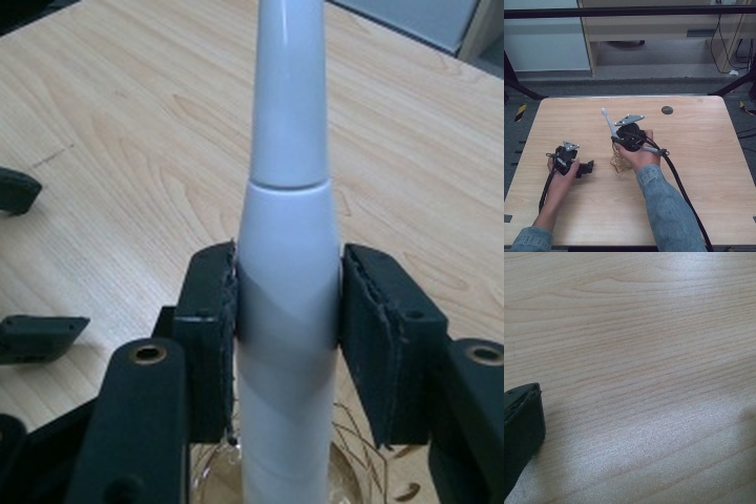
Q1. At what distance from the camera does the white toothbrush at 289,158 appear, in cm?
A1. 7.6 cm

Q2. Now find how far the white toothbrush at 289,158 is from the surface at 370,311. I need it in cm.
A2. 3.1 cm

Q3. From where this photo was taken, how far away is the surface at 374,395, in cm?
A3. 8.1 cm

Q4. Camera distance of the surface at 68,397, in cm?
A4. 20.5 cm

Q5. What distance separates the surface at 431,433 from the camera, in cm?
A5. 7.5 cm

Q6. In this picture, how far from the camera is the surface at 370,311, in cm?
A6. 8.1 cm

Q7. How far does the surface at 332,484 lie from the point of view of this shot, in cm?
A7. 18.4 cm

